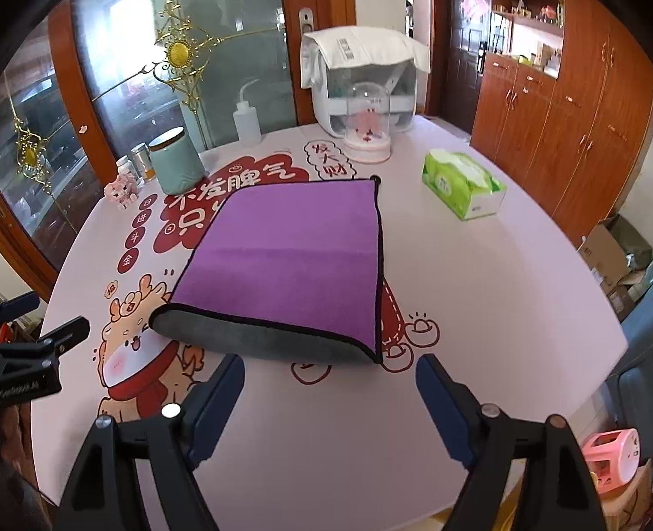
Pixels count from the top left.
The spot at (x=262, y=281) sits 343 millimeters from the camera.
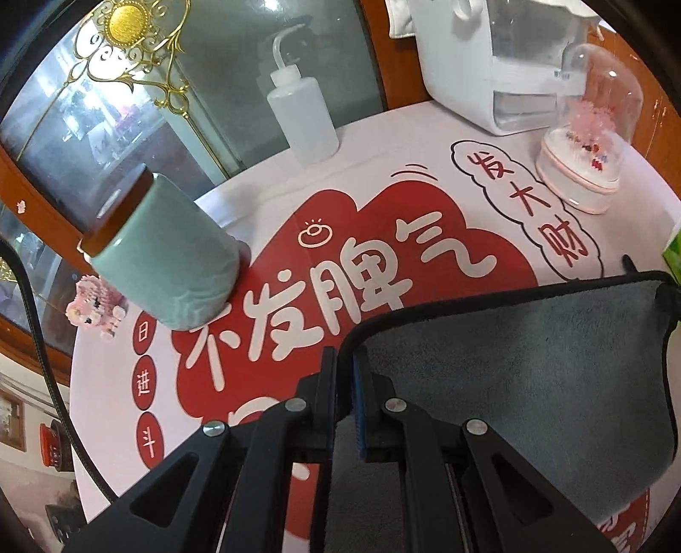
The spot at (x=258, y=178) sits 328 millimeters from the camera.
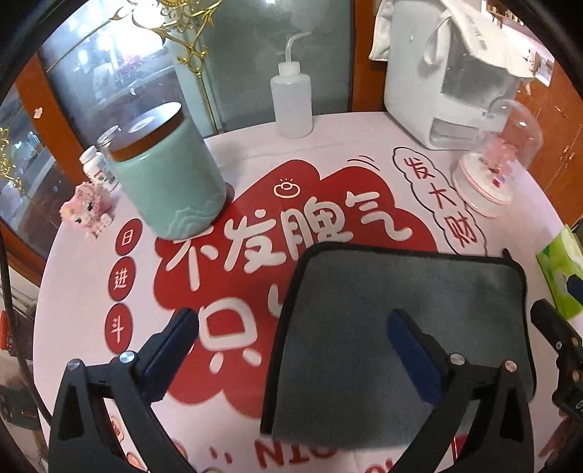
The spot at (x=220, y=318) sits 202 millimeters from the camera.
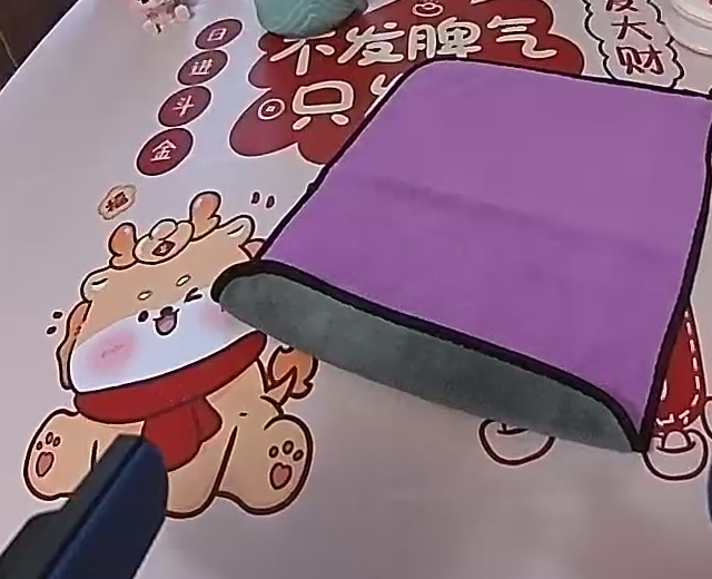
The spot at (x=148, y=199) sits 577 millimeters from the camera.
